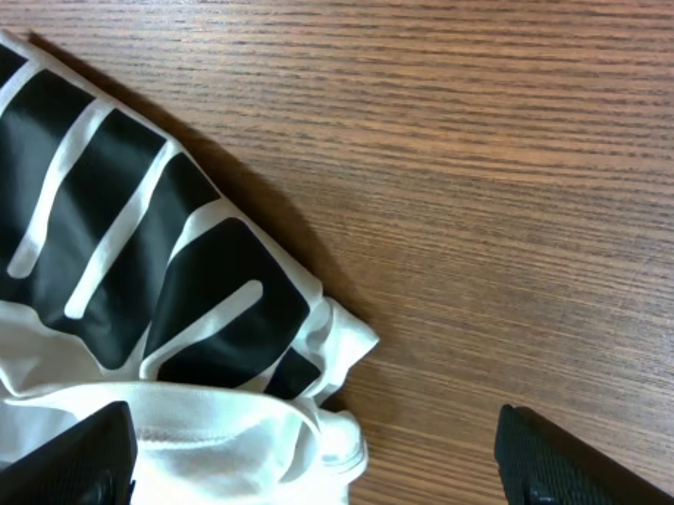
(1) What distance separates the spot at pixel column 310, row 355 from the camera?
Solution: From the lens, the spot at pixel column 310, row 355 is about 0.177 meters away.
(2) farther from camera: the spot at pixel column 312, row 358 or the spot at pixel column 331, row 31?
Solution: Of the spot at pixel column 312, row 358 and the spot at pixel column 331, row 31, the one sitting further away is the spot at pixel column 312, row 358.
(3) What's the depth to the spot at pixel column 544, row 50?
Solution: The camera sees the spot at pixel column 544, row 50 at a depth of 0.131 meters.
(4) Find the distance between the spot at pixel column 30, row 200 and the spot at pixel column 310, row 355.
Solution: The vector from the spot at pixel column 30, row 200 to the spot at pixel column 310, row 355 has a length of 0.117 meters.
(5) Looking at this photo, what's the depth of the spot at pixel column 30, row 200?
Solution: The z-distance from the camera to the spot at pixel column 30, row 200 is 0.168 meters.
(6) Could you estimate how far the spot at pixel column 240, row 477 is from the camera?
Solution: The range from the camera to the spot at pixel column 240, row 477 is 0.167 meters.
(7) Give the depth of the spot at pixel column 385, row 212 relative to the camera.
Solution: In this image, the depth of the spot at pixel column 385, row 212 is roughly 0.166 meters.
